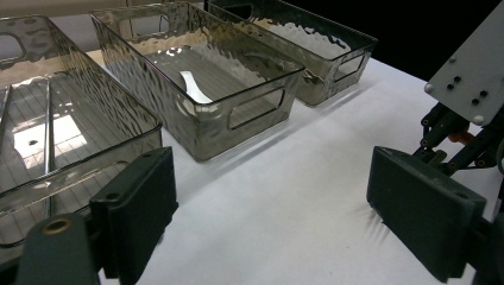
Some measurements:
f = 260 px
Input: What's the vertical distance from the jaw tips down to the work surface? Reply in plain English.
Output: The fingertips are 128mm off the work surface.
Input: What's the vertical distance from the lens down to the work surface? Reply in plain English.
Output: The camera is 209mm above the work surface.
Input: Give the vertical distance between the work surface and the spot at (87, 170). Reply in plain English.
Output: Relative to the work surface, the height of the spot at (87, 170) is 69mm.
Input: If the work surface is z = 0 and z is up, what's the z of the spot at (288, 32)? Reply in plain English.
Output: The spot at (288, 32) is 25mm above the work surface.
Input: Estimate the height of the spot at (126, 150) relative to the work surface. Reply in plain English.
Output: The spot at (126, 150) is 70mm above the work surface.
